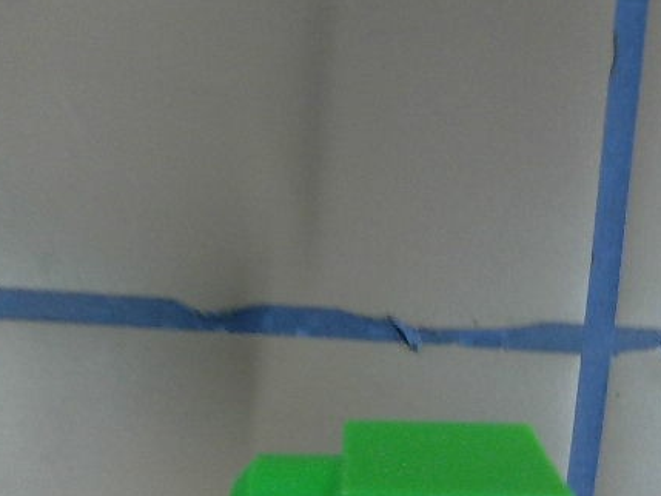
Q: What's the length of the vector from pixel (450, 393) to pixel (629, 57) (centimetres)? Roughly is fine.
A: 12 centimetres
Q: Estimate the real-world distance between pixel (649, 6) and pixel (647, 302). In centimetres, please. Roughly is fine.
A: 9 centimetres
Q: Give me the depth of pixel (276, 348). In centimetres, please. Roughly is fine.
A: 23 centimetres
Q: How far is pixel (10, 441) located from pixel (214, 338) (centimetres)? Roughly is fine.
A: 8 centimetres
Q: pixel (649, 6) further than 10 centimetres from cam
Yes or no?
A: Yes
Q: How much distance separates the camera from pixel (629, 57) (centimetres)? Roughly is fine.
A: 23 centimetres
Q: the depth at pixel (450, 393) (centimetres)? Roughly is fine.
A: 24 centimetres
